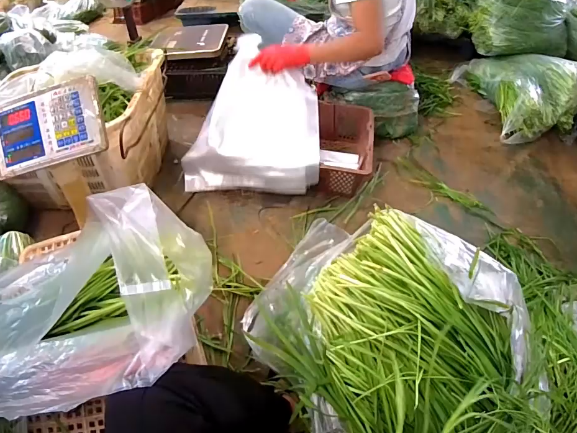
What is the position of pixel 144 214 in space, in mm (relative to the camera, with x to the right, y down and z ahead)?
(-140, -1, 355)

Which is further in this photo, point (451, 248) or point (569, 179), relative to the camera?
point (569, 179)

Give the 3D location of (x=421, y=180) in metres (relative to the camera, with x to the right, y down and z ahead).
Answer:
(0.440, -0.115, 1.202)

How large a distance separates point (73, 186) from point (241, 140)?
1.628 feet

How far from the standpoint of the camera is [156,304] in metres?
0.351

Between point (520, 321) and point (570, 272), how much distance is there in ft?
1.730

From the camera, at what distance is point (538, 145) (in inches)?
50.83

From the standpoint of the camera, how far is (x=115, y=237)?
1.129ft

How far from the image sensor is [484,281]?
2.105 feet

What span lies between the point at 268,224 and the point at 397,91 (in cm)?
61.3

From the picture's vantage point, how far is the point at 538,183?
3.930 ft

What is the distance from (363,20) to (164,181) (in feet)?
2.528

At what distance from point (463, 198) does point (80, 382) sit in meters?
1.163

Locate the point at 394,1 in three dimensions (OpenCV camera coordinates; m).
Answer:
(0.328, -0.617, 0.956)

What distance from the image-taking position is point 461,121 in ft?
4.619

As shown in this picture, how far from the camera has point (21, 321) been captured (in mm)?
426

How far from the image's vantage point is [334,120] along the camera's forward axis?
123.5cm

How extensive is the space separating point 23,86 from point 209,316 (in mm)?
824

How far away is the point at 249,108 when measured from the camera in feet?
3.478
